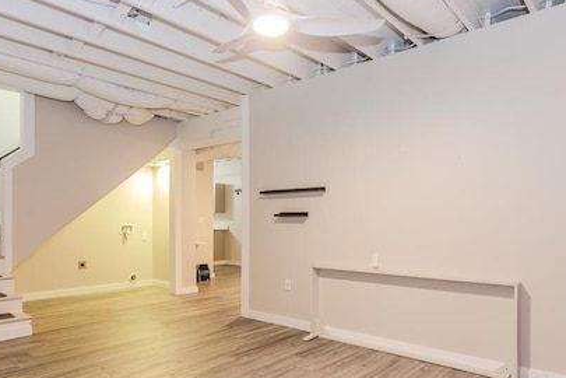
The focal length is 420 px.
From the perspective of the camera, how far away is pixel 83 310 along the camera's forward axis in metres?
5.30

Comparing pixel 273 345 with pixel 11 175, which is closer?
pixel 273 345

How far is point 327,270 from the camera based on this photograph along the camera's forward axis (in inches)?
166

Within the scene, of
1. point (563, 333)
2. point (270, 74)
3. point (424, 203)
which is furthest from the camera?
point (270, 74)

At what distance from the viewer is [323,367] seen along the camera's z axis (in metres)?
3.28

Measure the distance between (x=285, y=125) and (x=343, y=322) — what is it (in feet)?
7.15

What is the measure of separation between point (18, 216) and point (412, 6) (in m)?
4.57

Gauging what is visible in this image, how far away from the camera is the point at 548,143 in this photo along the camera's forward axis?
10.0 feet

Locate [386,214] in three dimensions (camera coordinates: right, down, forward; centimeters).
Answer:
(94, 24, 385)

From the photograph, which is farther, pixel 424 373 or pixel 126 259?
pixel 126 259

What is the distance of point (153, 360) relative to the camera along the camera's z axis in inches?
134

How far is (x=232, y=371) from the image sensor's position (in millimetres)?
3169

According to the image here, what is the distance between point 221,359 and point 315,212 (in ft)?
5.70

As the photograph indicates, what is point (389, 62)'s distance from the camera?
3.91 meters

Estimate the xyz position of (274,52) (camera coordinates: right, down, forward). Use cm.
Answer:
(-8, -126, 405)

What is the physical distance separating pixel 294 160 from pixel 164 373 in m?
2.49

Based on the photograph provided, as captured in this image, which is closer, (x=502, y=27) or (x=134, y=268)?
(x=502, y=27)

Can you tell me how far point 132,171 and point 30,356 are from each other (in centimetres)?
279

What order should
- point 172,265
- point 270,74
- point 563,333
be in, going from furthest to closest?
point 172,265 → point 270,74 → point 563,333

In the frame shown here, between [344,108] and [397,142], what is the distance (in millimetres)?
683

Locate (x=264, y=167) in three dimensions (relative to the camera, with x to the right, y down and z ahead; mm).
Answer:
(-211, -240, 4917)

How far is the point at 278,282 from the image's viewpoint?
469 cm

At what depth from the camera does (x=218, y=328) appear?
444 cm
